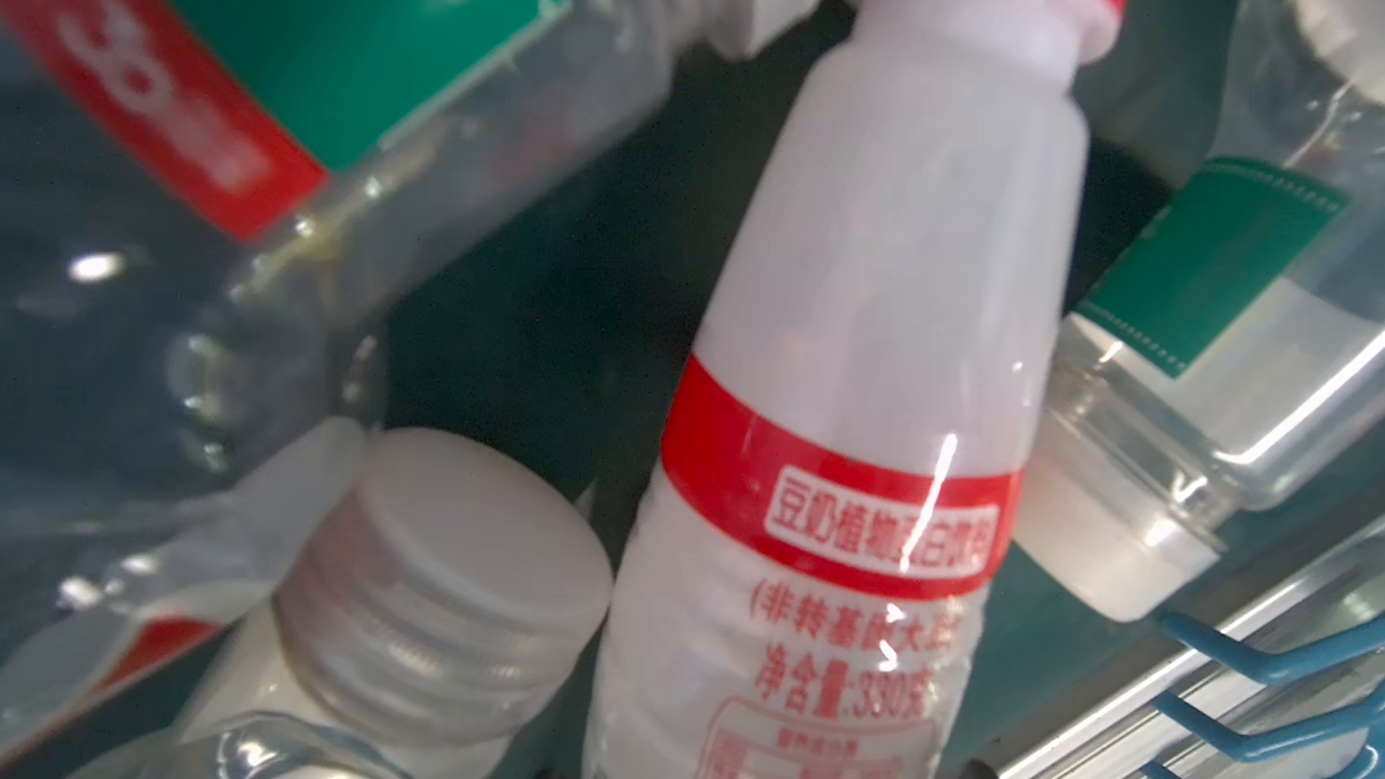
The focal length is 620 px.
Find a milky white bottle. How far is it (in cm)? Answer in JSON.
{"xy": [857, 361], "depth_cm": 6.7}
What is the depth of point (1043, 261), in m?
0.071
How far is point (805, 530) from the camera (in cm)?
7.0
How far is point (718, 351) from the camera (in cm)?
7.5
